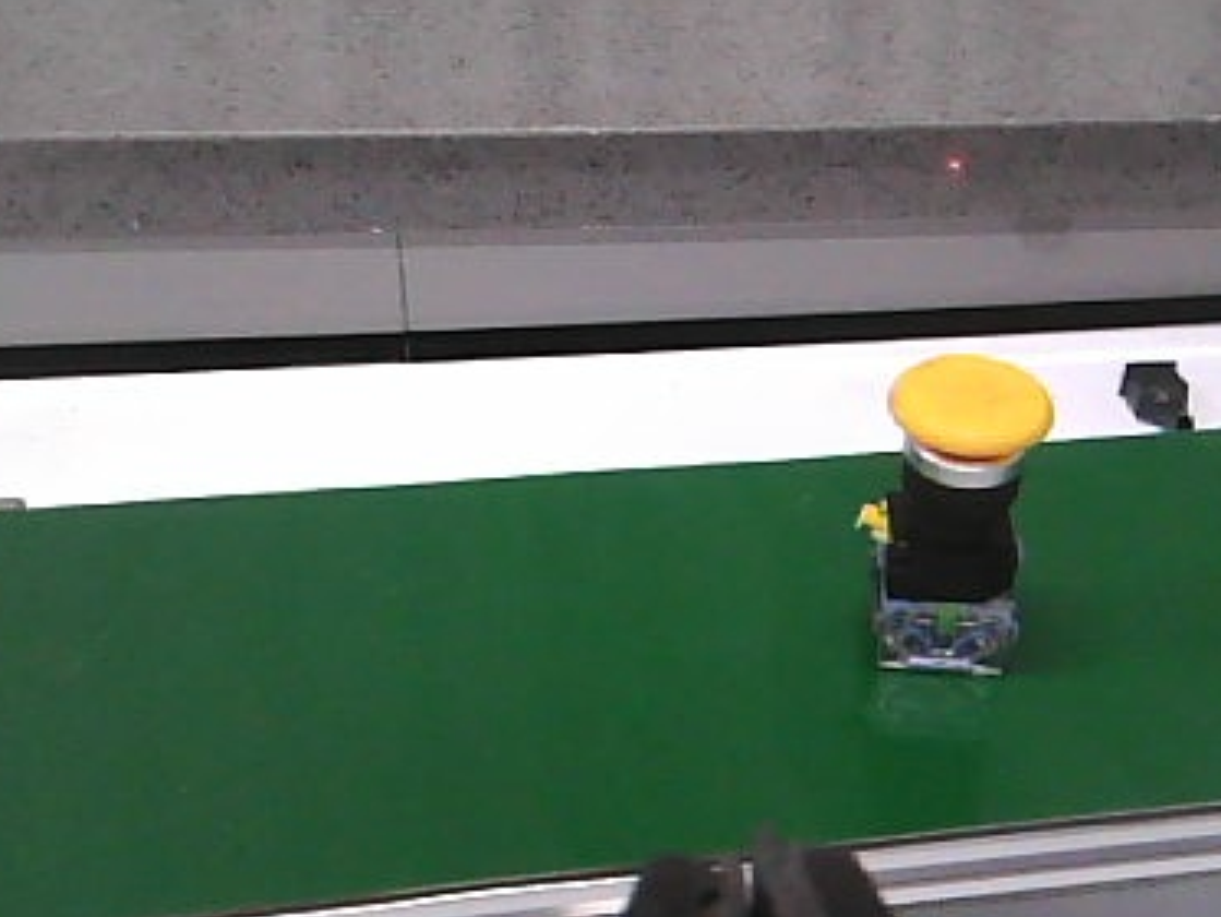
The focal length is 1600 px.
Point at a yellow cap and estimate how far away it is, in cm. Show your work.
Position in the image: (973, 407)
Endpoints: (892, 407), (1052, 407)
Apparent size = 1052 - 892 = 160 px
Physical size ≈ 3.6 cm
Depth = focal length · physical size / apparent size = 1600 · 3.6 / 160 = 36.0 cm
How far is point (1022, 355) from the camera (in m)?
0.662
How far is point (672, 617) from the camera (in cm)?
41.8
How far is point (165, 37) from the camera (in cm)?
62.6
